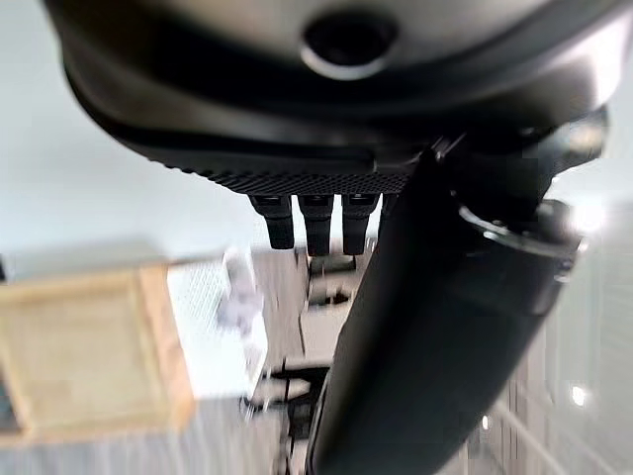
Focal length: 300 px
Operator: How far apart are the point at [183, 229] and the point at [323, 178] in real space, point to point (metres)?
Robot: 0.725
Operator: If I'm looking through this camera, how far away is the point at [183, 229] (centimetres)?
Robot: 71.6
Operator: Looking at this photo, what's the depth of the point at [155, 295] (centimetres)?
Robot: 63.3
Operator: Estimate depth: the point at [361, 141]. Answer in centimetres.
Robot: 6.1
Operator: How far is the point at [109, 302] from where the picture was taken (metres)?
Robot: 0.626
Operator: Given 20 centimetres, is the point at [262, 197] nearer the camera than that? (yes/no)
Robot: Yes.
